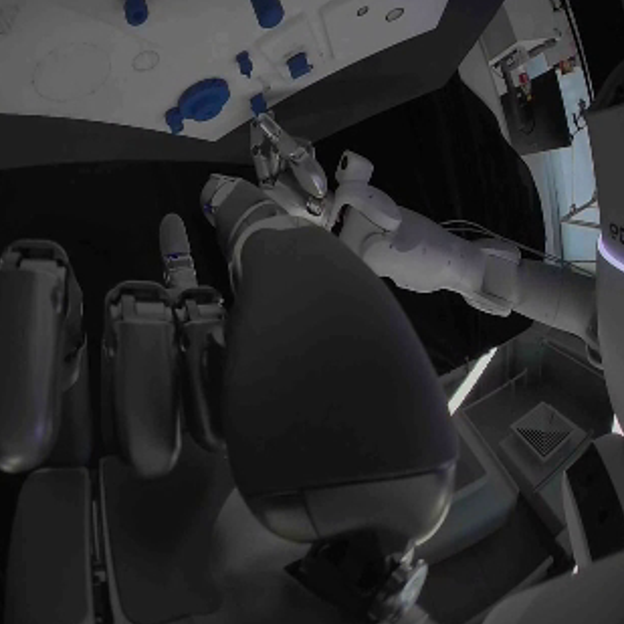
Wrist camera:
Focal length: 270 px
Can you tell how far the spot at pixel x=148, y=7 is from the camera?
10 centimeters
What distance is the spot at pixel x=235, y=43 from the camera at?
19 centimeters
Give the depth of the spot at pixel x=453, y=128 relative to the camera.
122 centimeters
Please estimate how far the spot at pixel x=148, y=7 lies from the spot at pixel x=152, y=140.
25 centimeters
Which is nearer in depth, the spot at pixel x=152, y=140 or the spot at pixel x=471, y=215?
the spot at pixel x=152, y=140
